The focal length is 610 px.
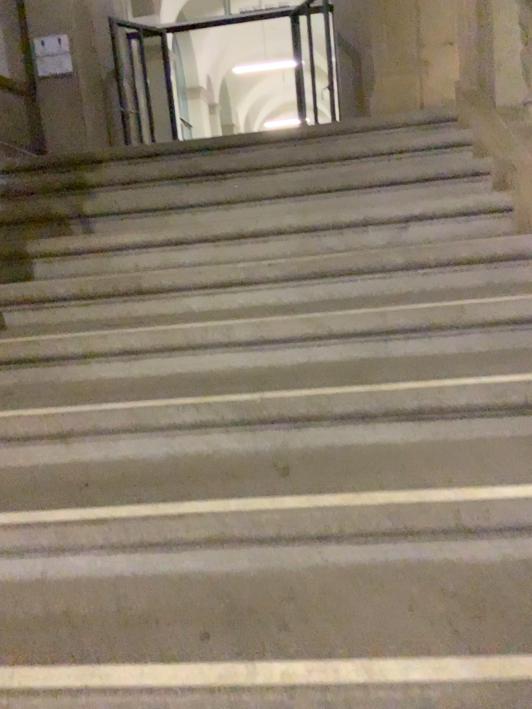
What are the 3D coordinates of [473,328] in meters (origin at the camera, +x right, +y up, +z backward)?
(0.62, 0.08, -1.82)

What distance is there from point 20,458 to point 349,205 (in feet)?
5.16

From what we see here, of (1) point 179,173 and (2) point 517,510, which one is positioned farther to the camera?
(1) point 179,173

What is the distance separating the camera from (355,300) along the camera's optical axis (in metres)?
1.98

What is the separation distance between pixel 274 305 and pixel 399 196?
2.83ft

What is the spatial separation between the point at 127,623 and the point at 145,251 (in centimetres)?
151

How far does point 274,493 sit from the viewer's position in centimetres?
138

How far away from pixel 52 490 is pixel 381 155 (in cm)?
209

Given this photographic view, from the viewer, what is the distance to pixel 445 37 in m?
2.99

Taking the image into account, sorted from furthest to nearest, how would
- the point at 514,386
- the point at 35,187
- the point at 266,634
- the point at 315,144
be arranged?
the point at 35,187 > the point at 315,144 > the point at 514,386 > the point at 266,634

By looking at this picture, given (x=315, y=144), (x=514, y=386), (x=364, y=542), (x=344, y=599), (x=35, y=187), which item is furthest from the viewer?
(x=35, y=187)

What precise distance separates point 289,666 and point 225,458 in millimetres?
603

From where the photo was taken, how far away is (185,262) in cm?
227

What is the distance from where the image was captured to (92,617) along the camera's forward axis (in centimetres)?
124

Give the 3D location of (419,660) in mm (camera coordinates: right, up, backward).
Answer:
(256, -512, -1030)

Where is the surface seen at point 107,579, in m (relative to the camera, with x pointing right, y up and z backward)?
(-0.35, -0.50, -1.36)

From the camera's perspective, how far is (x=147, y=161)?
3.23 metres

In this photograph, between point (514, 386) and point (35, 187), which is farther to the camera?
point (35, 187)

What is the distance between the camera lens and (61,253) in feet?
8.36

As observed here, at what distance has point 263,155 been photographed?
2997 millimetres

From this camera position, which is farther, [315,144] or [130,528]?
[315,144]

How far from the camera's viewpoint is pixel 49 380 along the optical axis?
6.14 ft

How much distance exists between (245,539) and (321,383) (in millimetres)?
502
